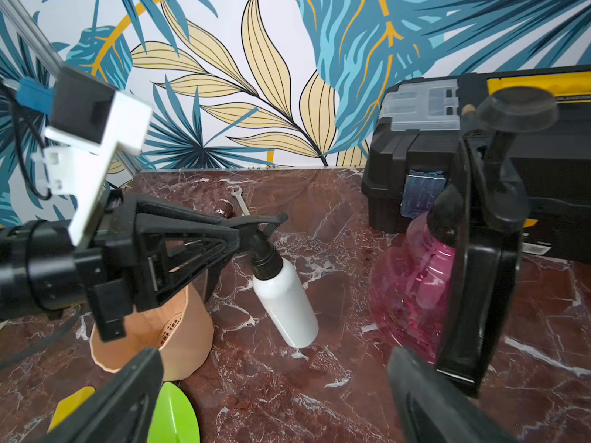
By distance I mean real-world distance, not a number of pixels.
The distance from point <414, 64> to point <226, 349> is 561 mm.
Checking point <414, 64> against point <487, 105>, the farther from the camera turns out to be point <414, 64>.
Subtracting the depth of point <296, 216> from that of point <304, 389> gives -200 mm.
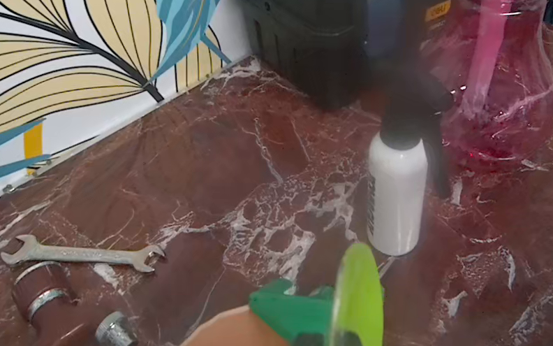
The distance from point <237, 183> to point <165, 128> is 129 mm.
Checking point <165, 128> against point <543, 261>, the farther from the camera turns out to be point <165, 128>.
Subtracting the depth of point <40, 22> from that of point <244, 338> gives -231 mm.
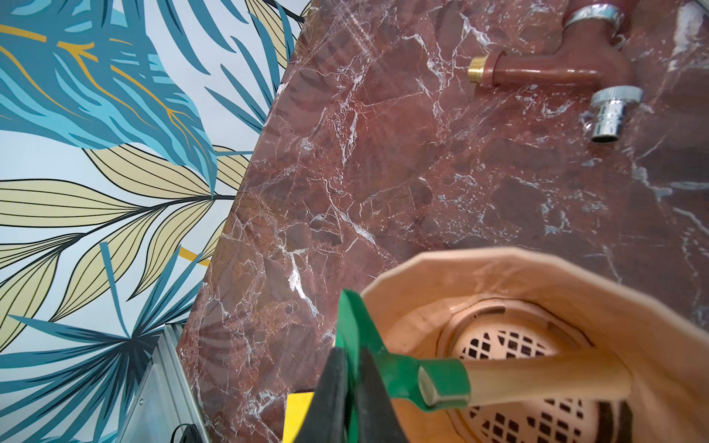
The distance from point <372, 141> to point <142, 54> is 366 mm.
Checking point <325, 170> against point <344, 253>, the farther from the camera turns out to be point <325, 170>.
